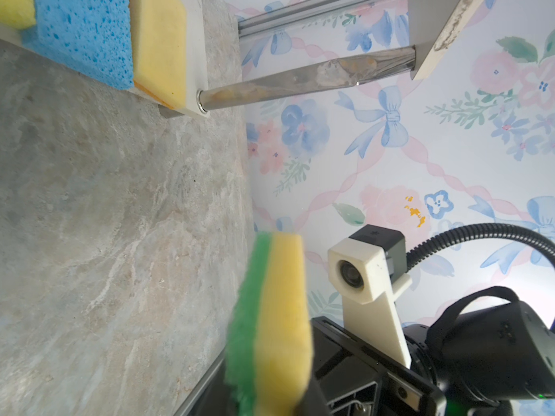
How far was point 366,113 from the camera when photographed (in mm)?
701

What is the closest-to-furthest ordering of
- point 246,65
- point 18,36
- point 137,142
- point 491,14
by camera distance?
point 18,36 < point 137,142 < point 491,14 < point 246,65

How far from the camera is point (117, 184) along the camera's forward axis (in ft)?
0.999

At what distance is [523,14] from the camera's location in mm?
596

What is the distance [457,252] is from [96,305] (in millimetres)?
728

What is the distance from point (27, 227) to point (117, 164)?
0.370ft

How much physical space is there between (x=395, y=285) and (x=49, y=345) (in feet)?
0.953

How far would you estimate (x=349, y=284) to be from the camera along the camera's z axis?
0.182 meters

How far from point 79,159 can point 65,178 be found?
24 millimetres

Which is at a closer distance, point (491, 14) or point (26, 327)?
point (26, 327)

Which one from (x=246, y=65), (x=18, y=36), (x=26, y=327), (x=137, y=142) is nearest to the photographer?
(x=18, y=36)

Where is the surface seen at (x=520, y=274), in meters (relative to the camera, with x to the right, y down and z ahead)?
(0.540, 0.137, 0.629)

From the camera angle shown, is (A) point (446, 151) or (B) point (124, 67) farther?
(A) point (446, 151)

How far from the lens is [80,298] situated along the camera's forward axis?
0.257 metres

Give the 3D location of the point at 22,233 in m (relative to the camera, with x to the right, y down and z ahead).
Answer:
(-0.212, 0.019, 0.212)

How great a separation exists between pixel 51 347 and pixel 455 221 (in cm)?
75.9

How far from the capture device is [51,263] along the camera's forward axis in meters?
0.232

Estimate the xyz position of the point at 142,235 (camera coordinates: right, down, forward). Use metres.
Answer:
(-0.177, 0.033, 0.339)

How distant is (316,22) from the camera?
0.718 metres

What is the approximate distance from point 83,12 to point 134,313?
0.291 metres

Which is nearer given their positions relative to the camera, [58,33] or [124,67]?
[58,33]

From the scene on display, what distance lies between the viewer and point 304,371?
2.80 inches

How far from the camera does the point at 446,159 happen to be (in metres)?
0.656
